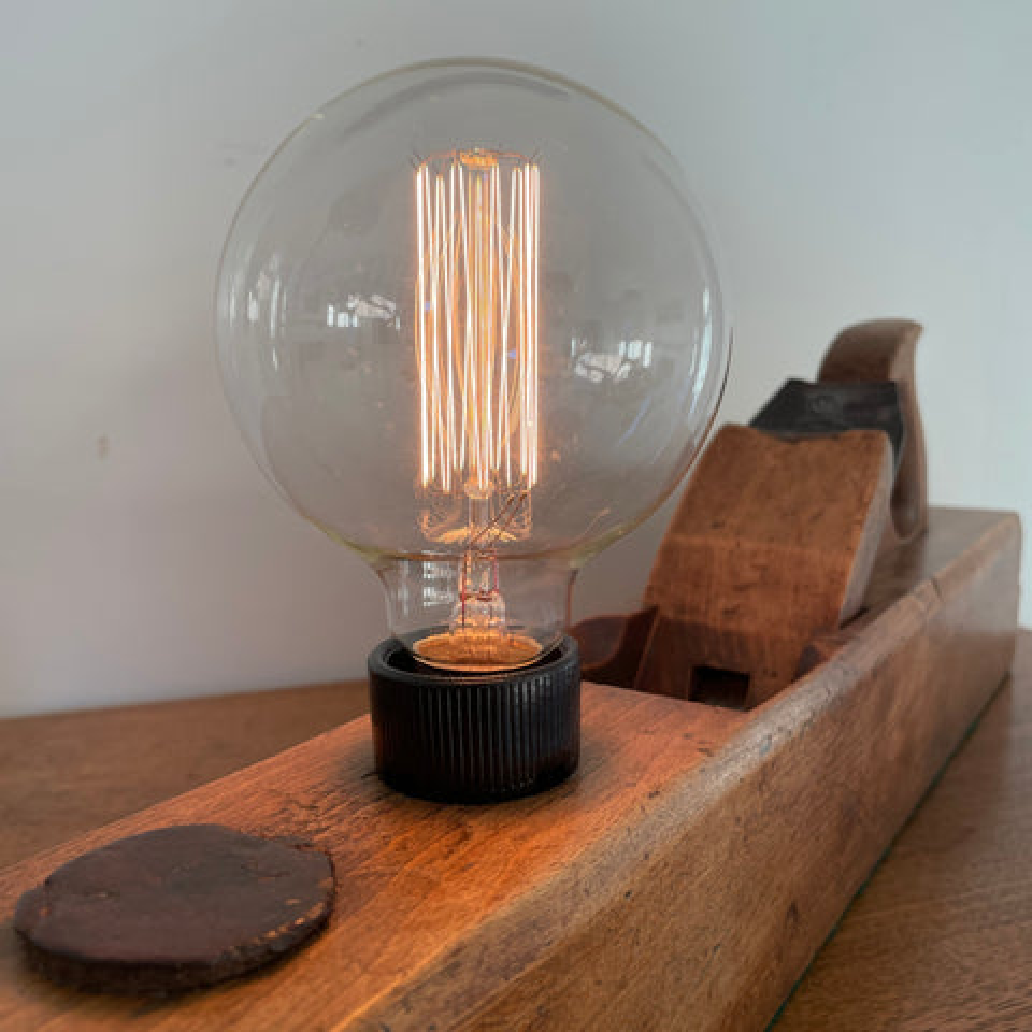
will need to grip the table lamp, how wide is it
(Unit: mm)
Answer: 121 mm
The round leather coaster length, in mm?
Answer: 65 mm
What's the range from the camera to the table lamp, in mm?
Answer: 380 mm
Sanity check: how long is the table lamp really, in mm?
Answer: 179 mm
